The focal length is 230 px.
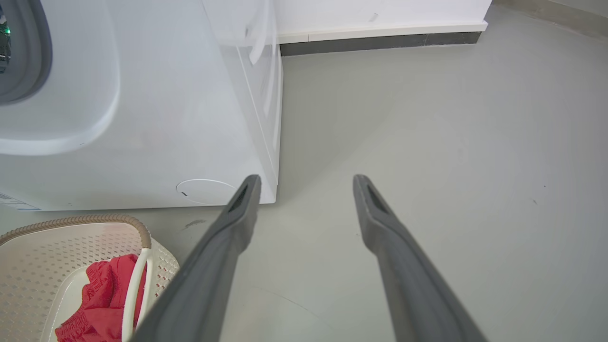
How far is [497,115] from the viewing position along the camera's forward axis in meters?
0.616

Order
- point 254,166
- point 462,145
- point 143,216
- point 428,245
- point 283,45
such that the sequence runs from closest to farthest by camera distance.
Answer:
point 254,166, point 428,245, point 143,216, point 462,145, point 283,45

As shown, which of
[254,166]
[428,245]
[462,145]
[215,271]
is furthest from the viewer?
[462,145]

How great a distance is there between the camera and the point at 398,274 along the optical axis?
0.069 metres

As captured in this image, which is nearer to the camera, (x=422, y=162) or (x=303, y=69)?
(x=422, y=162)

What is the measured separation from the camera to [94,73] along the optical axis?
24.2 centimetres

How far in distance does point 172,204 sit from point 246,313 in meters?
0.257

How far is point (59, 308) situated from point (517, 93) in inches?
47.95

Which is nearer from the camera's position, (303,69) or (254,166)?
(254,166)

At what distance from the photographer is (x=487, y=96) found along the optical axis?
0.656 metres

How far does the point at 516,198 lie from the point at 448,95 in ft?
1.096

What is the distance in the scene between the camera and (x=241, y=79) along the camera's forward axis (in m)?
0.272

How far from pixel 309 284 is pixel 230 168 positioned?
0.250 meters

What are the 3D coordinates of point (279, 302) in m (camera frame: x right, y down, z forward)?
(-0.042, 0.235, 0.406)

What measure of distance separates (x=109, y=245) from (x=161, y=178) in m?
0.160

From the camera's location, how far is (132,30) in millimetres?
188

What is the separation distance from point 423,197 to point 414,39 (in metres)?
0.589

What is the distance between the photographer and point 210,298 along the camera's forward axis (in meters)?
0.062

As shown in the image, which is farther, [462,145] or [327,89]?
[327,89]

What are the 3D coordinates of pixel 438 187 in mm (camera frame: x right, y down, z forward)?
(299, 43, 511)

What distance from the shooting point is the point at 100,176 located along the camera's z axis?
1.238 ft

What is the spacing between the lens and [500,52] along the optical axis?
0.764 metres

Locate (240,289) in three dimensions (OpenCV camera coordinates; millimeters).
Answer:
(-114, 221, 423)
